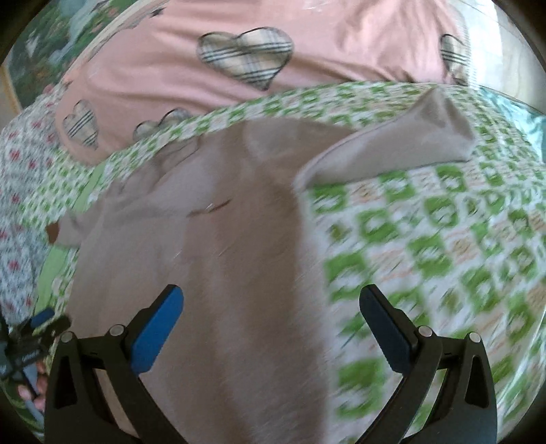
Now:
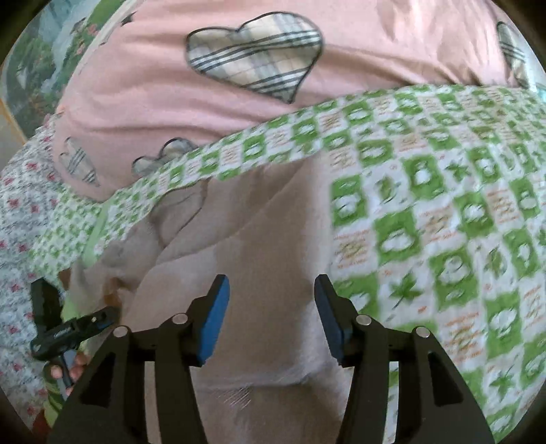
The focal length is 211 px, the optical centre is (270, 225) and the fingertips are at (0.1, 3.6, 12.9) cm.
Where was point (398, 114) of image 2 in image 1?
[336, 98]
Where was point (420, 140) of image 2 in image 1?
[345, 109]
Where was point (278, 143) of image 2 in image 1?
[253, 114]
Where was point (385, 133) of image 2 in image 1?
[323, 107]
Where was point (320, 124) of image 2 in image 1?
[283, 103]
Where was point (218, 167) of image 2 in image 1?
[209, 128]
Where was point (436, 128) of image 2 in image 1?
[359, 104]
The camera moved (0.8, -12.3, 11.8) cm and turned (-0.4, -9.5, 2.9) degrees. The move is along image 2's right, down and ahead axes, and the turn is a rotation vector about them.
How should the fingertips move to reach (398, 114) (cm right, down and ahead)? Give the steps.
Match in image 1: (336, 98)
Lens distortion: too large to triangulate
Depth ≈ 21.4 cm
Right of the camera ≈ 17.1 cm
Down from the camera ≈ -14.8 cm
From the fingertips = (right, down, depth) − fingertips = (17.1, -14.8, 21.4) − (0.1, 3.6, 12.9) = (17.0, -18.4, 8.5) cm
Is that point where the fingertips would close? no
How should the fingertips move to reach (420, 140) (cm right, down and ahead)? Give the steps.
Match in image 1: (345, 109)
Lens distortion: too large to triangulate
Depth ≈ 17.4 cm
Right of the camera ≈ 16.6 cm
Down from the camera ≈ -9.4 cm
From the fingertips = (right, down, depth) − fingertips = (16.6, -9.4, 17.4) − (0.1, 3.6, 12.9) = (16.5, -13.0, 4.5) cm
Is that point where the fingertips would close? no
